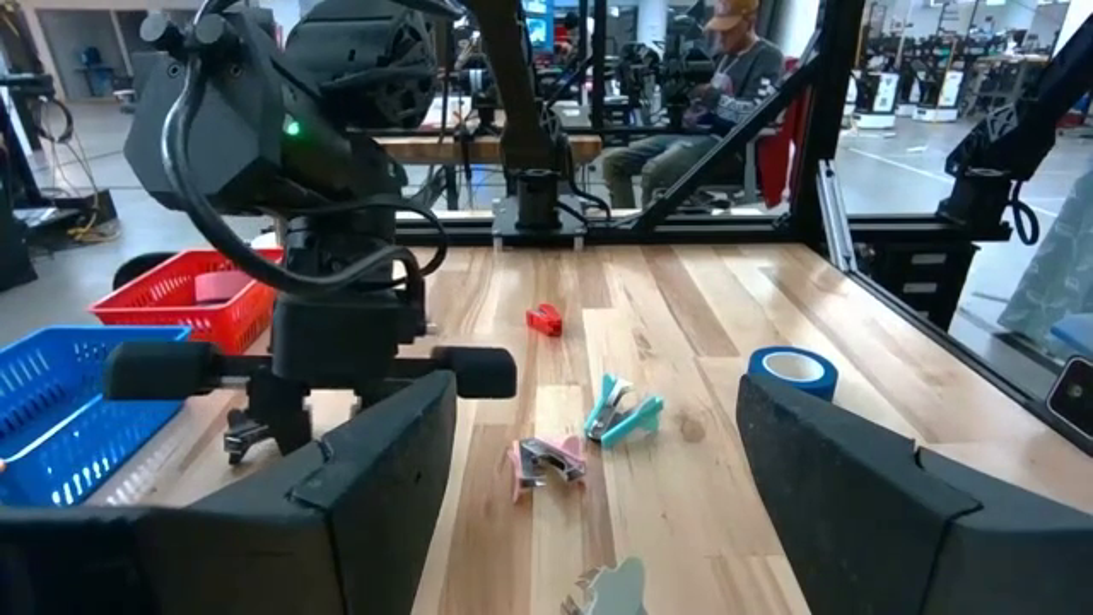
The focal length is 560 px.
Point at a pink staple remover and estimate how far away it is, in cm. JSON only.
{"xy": [537, 453], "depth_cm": 34.6}
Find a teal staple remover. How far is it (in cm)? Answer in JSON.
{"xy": [612, 421], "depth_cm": 38.8}
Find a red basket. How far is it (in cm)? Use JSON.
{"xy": [127, 310], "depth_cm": 44.1}
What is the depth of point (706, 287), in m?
0.617
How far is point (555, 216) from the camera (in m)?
0.748
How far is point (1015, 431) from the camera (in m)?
0.382
